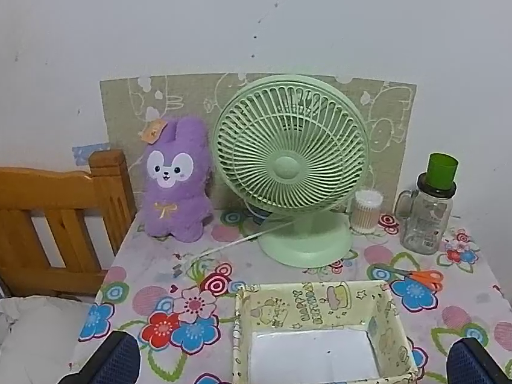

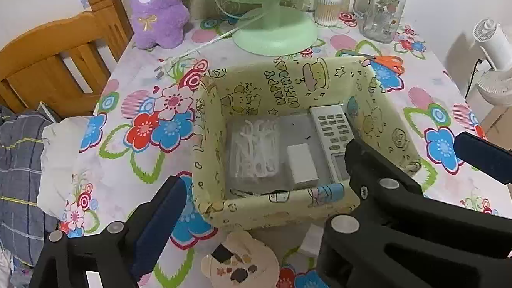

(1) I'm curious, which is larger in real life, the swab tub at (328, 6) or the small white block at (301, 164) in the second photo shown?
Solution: the swab tub
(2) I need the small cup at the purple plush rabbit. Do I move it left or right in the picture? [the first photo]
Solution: left
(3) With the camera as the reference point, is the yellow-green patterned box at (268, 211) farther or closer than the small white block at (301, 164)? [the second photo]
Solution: closer
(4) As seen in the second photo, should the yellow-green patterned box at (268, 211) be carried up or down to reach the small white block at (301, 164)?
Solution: up
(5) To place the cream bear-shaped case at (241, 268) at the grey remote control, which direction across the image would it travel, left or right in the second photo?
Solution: right
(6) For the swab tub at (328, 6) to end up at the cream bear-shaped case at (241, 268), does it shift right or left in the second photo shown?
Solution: left
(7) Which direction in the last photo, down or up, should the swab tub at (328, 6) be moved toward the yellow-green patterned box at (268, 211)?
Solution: down
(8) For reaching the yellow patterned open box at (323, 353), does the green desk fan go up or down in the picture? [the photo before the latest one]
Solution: down
